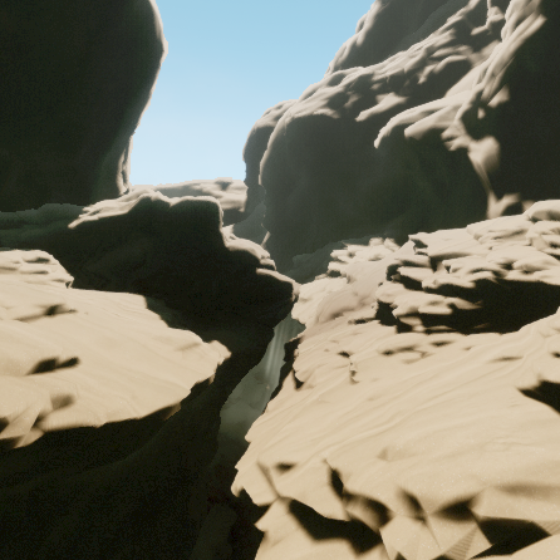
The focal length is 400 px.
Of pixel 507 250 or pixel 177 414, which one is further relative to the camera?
pixel 507 250

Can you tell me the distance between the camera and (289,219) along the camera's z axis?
222 ft

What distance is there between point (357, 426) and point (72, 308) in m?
7.53

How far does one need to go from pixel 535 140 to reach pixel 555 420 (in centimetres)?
2811

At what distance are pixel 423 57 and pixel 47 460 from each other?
59648 millimetres

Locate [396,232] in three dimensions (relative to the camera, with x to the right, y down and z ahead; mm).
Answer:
(10964, -4617, 37630)

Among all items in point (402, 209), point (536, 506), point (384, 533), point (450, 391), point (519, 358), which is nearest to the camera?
point (536, 506)

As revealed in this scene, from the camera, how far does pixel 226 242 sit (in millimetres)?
18483

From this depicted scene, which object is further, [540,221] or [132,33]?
[132,33]

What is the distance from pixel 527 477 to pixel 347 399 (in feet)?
16.5

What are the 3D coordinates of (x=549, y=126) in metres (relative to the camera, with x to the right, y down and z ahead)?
(19.20, -11.05, 27.60)

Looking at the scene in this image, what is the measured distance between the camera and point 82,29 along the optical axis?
2538 cm

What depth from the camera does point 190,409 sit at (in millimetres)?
12183

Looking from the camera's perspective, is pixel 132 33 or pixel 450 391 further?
pixel 132 33

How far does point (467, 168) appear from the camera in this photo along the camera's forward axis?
101ft

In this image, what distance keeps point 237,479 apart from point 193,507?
6.36 m

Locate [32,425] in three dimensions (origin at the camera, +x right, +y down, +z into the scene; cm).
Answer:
(-352, 202, 595)

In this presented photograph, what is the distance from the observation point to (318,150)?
55.5m

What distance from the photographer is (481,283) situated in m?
12.4

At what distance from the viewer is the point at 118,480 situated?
1052 centimetres

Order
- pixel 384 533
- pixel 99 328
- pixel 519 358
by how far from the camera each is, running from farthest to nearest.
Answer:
pixel 99 328, pixel 519 358, pixel 384 533

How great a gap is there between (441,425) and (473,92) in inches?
1329

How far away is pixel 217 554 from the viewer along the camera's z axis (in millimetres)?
20247
